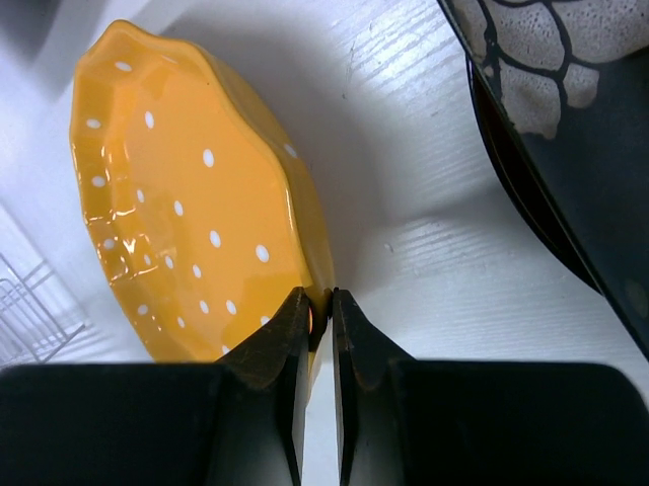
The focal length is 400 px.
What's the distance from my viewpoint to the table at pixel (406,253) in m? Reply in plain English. The distance between the lens and the table at pixel (406,253) is 0.177 meters.
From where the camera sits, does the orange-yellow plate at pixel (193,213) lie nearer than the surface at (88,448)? No.
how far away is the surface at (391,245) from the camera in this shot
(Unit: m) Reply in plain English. The surface at (391,245) has a depth from the camera of 0.178 meters.
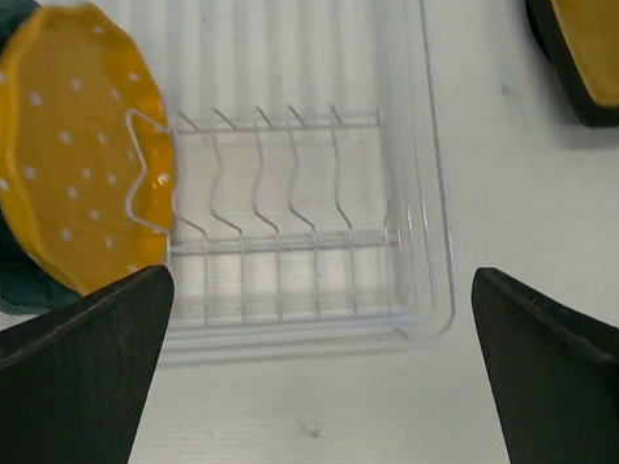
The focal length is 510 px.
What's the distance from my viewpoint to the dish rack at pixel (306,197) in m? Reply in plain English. The distance between the lens and the dish rack at pixel (306,197) is 0.454 meters.
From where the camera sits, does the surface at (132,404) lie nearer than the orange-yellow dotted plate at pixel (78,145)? Yes.
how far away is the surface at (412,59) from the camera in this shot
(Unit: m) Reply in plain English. The surface at (412,59) has a depth from the camera of 0.477 meters.
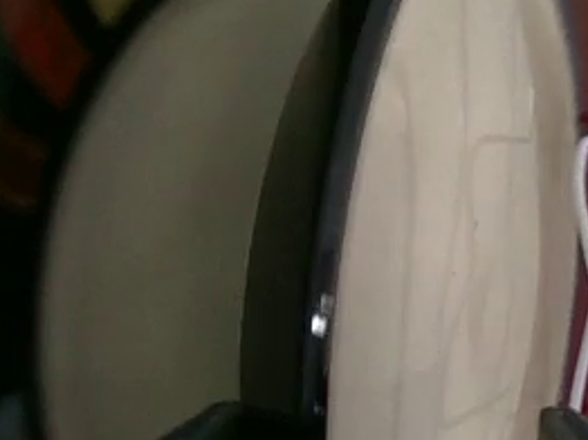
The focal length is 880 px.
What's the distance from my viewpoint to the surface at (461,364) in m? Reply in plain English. The distance between the lens and the surface at (461,364) is 0.206 meters.
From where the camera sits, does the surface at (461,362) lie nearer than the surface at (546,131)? Yes.
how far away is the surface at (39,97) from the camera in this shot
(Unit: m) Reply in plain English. The surface at (39,97) has a depth from the camera of 0.145 meters.
